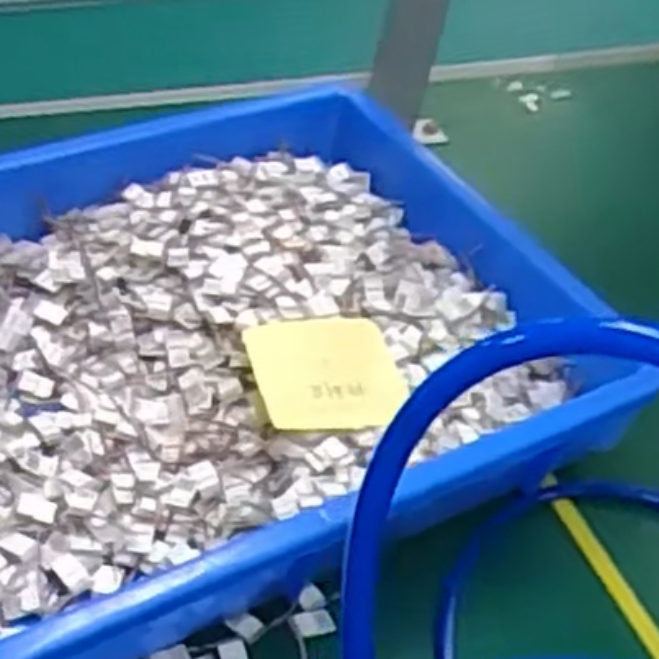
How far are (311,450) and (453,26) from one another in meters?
1.062

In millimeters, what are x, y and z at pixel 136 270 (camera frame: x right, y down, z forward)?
(-108, -33, 602)

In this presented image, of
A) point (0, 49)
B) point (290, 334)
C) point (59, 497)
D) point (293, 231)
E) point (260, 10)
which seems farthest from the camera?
point (0, 49)

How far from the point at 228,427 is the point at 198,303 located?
0.257ft

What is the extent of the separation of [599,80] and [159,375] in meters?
0.550

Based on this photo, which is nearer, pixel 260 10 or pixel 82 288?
pixel 82 288

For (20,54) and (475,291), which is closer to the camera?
(475,291)

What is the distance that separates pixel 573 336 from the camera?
23.7 centimetres

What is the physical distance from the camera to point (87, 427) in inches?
21.35

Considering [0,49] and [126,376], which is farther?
[0,49]

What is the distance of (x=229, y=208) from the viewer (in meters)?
0.636

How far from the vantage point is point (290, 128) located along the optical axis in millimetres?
694

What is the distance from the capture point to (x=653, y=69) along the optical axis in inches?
38.44

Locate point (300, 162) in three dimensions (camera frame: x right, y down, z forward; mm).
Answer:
(-19, -105, 693)

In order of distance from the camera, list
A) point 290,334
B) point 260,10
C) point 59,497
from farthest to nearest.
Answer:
point 260,10
point 290,334
point 59,497

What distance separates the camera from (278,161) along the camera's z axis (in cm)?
68.9

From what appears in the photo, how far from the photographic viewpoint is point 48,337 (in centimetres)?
58.3

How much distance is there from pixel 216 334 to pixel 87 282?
8.5cm

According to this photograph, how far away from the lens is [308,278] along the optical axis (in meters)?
0.603

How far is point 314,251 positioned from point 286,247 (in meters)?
0.016

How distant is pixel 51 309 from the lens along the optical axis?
0.591 meters

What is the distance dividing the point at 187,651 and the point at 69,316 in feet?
0.687

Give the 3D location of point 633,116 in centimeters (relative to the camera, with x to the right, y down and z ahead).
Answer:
(24.6, -17.3, 93.4)
